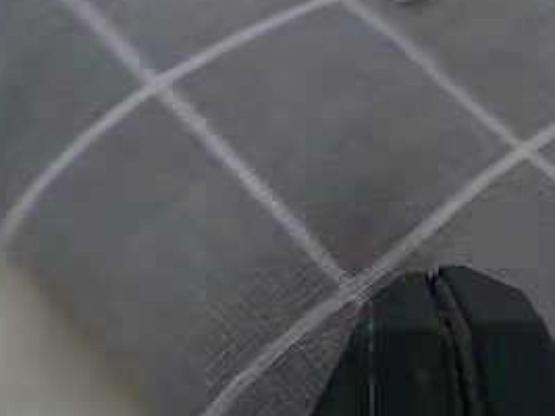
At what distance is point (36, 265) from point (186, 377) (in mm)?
27

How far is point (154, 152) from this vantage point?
111 mm

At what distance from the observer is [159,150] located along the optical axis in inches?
4.39

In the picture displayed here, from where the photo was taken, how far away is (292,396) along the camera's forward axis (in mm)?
91

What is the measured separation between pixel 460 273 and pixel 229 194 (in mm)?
38

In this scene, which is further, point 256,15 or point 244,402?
point 256,15

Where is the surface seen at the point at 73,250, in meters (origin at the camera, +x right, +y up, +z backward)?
(-0.025, -0.005, -0.108)

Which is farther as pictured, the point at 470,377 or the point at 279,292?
the point at 279,292

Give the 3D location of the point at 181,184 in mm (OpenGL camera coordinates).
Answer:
(-12, 3, -109)

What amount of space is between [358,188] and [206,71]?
2.8 cm

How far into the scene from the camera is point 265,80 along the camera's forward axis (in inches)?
4.65

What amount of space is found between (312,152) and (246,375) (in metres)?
0.03

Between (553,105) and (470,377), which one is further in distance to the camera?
(553,105)

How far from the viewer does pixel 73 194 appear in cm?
11.0

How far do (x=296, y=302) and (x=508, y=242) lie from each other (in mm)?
29

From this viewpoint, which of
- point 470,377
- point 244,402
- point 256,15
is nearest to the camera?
point 470,377

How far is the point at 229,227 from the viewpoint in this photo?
0.10 m

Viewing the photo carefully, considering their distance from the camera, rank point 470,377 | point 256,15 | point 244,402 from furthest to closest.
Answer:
point 256,15 → point 244,402 → point 470,377

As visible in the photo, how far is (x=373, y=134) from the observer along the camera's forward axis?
11.4cm

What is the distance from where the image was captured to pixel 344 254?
0.335ft

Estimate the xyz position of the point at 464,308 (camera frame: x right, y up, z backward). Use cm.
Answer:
(1.8, -1.0, -7.7)

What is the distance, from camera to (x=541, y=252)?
0.338 ft

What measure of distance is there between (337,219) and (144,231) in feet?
0.08
